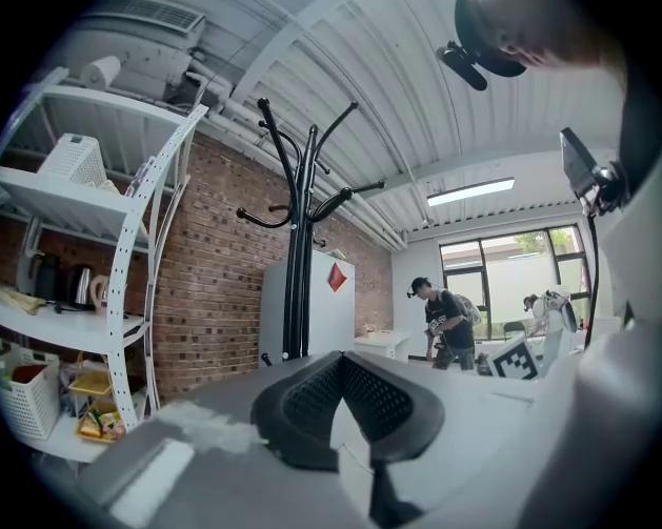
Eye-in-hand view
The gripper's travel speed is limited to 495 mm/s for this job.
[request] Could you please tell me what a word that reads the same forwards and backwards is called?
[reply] A palindrome
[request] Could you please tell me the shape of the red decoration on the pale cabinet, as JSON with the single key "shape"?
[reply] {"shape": "diamond"}
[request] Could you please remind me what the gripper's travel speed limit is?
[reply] 495 mm/s
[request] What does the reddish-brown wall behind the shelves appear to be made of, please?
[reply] The wall appears to be made of bricks.
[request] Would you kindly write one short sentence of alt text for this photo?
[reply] A wide-angle view of a room with a black coat stand, white shelves and people near a window.
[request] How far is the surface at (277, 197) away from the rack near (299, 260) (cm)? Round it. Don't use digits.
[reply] One hundred forty-eight centimetres.
